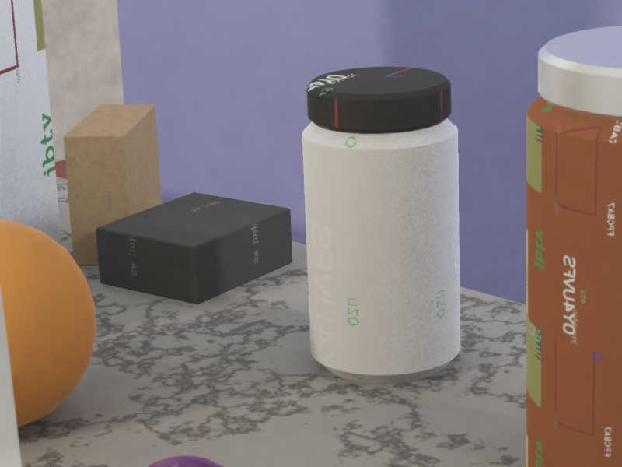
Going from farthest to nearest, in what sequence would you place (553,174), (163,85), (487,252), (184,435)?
(163,85) → (487,252) → (184,435) → (553,174)

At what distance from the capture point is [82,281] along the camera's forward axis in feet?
2.034

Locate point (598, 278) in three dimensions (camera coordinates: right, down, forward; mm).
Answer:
(83, 13, 490)

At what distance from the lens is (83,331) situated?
2.007 ft

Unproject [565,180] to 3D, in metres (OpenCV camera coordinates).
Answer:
(0.074, -0.015, 0.490)

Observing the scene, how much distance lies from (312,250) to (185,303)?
12.1 cm

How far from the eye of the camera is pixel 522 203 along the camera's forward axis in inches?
37.11

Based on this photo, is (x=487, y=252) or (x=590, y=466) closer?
(x=590, y=466)

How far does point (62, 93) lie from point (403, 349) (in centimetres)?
338.3

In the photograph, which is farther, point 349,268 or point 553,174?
point 349,268

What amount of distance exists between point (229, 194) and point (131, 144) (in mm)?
321

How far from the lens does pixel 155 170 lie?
2.818ft

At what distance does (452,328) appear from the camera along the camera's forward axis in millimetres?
659

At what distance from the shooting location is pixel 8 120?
2.473ft

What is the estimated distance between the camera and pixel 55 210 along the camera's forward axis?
798 millimetres

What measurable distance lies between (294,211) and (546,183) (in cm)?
59.1

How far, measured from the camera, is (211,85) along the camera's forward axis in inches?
43.95
